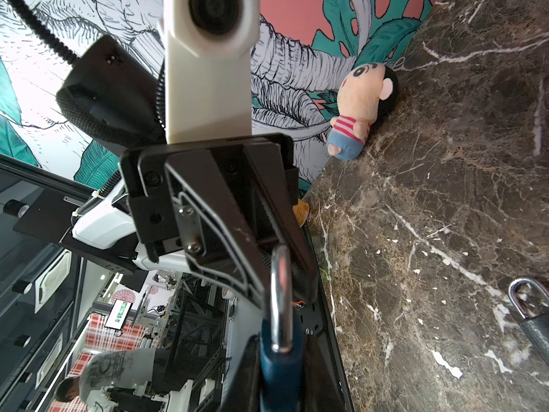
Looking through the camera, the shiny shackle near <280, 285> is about 3 inches away.
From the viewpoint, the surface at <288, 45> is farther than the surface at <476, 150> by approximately 10 inches.
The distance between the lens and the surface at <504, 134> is 10 inches.
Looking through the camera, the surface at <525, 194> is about 9 inches away.
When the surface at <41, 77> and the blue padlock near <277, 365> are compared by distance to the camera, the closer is the blue padlock near <277, 365>.
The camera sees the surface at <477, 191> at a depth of 10 inches.
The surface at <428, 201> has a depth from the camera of 12 inches.
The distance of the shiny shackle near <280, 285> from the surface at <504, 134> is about 13 inches.
